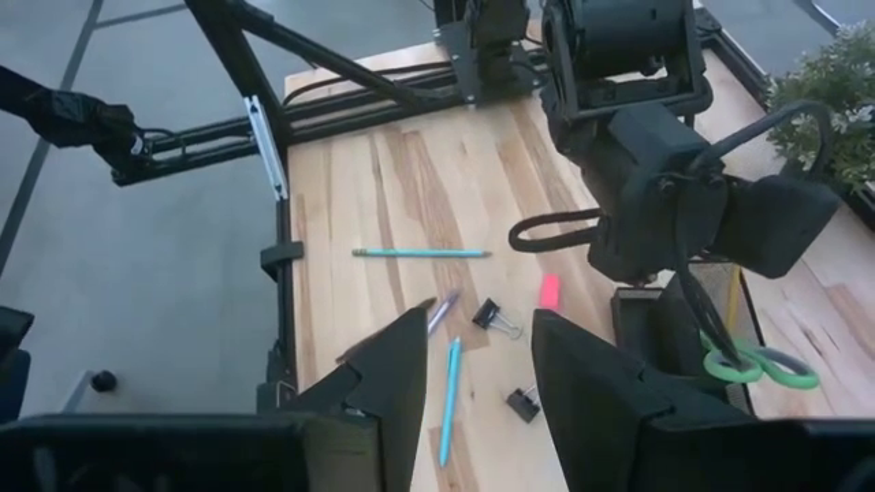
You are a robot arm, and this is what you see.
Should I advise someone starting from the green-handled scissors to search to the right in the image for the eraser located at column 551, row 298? no
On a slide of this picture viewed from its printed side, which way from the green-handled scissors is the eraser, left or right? left
